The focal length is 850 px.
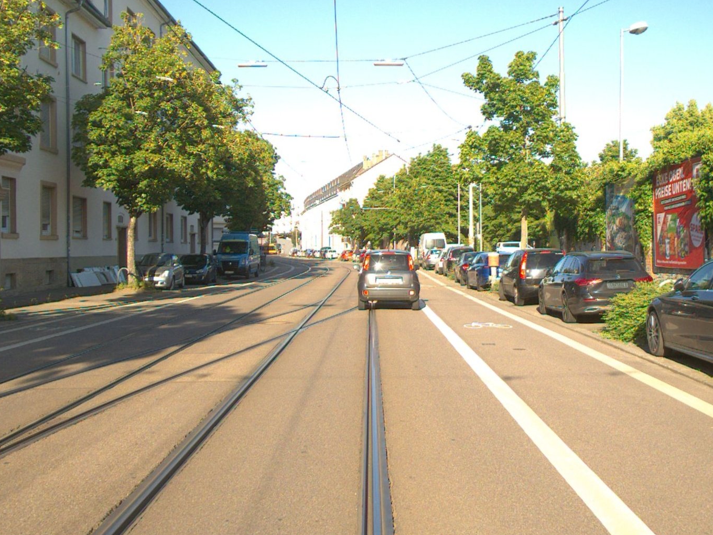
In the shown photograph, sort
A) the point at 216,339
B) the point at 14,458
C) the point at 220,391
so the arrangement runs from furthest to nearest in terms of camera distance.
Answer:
the point at 216,339 > the point at 220,391 > the point at 14,458

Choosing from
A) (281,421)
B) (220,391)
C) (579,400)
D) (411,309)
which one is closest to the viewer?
(281,421)

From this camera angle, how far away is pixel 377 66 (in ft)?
122

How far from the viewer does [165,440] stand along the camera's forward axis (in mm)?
7007

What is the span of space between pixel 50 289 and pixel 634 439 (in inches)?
1123

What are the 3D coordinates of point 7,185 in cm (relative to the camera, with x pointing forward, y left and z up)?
(2821, 1139, 256)

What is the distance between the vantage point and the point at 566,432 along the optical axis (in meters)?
7.17

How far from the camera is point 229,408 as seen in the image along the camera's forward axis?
8492mm

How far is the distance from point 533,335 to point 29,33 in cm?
1263

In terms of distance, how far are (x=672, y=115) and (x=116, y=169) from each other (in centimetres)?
6202

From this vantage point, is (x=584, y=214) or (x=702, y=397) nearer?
(x=702, y=397)

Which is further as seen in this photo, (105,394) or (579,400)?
(105,394)

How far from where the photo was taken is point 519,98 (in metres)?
27.5

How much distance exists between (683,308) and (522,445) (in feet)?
17.4

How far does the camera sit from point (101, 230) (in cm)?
3811

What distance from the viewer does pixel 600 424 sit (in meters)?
7.49

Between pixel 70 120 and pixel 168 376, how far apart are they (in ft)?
85.4

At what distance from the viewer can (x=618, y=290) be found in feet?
55.0

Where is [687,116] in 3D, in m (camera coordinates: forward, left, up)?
(76.13, -30.37, 13.19)

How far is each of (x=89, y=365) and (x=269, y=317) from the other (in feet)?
27.1

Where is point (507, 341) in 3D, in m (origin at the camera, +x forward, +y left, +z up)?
(14.17, -2.53, -1.19)

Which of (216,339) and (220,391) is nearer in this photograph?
(220,391)

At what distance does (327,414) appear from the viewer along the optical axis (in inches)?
319
